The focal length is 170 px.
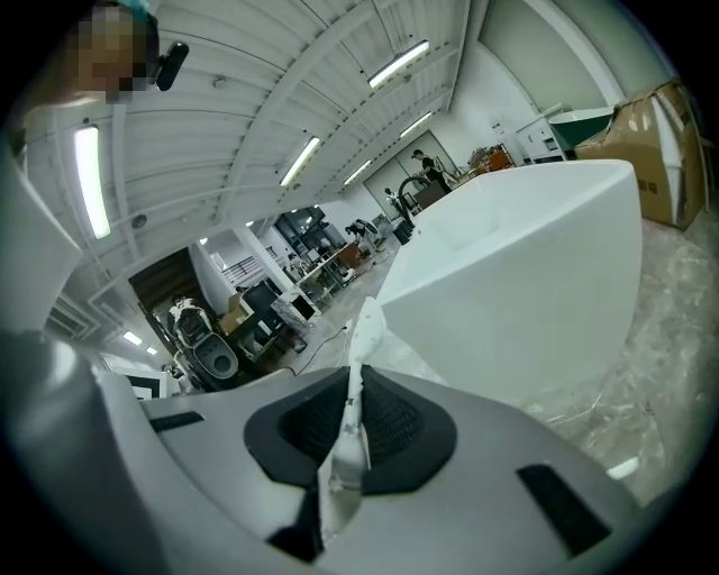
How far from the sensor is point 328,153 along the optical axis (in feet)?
11.494

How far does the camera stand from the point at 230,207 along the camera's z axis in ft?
9.268

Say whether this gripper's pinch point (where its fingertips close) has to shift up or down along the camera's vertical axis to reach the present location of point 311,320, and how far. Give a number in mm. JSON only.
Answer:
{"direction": "down", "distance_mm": 609}

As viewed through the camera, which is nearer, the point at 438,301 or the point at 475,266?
the point at 475,266

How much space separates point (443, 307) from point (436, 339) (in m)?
0.107

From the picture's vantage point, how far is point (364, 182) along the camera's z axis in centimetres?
532.6

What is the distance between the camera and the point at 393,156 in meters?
4.799

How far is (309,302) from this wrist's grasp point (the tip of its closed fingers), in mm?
3129

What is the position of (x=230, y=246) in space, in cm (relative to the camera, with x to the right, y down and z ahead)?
(-544.4, -161.0, 616.1)

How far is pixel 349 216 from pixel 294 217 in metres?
1.908

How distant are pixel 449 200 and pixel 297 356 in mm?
2654

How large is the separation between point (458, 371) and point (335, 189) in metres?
5.945

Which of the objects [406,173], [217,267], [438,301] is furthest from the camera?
[406,173]

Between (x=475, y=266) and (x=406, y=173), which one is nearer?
(x=475, y=266)

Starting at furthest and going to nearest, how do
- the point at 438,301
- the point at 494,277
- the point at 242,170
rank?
the point at 242,170 > the point at 438,301 > the point at 494,277

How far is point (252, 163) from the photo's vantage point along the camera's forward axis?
226.2cm

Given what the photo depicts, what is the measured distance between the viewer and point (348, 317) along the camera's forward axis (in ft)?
7.523

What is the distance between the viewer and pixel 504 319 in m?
0.311

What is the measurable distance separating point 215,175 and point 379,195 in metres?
4.755

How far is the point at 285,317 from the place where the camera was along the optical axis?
297.3cm

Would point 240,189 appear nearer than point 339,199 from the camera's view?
Yes

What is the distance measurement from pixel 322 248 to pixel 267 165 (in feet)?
10.348

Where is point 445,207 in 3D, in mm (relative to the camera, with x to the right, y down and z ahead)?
(754, -667, 1301)

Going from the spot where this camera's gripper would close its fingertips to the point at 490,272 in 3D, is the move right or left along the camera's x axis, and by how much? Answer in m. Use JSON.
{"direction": "right", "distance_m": 0.264}

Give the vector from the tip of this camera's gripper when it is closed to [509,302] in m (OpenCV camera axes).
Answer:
(0.331, -0.013, 0.185)

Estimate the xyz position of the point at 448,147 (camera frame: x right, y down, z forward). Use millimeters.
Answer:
(2928, -4427, 4219)

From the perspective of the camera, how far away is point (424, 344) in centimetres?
43.0
